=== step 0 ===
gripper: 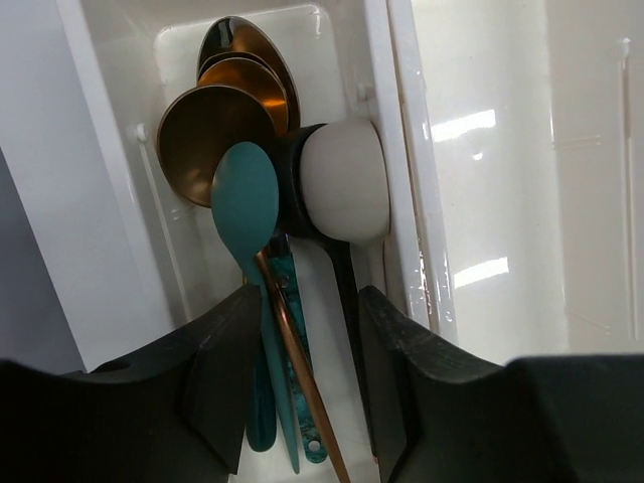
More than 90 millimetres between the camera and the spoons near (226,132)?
Yep
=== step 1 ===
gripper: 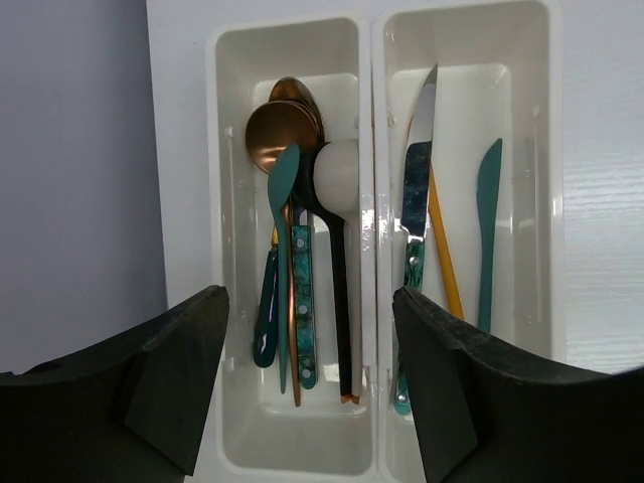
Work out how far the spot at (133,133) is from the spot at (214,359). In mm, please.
It's about 255 millimetres.
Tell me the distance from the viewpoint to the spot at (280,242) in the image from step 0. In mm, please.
178 millimetres from the camera.
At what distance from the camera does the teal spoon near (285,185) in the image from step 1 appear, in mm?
Roughly 244 millimetres from the viewpoint.
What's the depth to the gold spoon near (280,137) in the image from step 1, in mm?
258 millimetres, roughly.
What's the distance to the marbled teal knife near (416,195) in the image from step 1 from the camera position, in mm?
I'd estimate 265 millimetres.
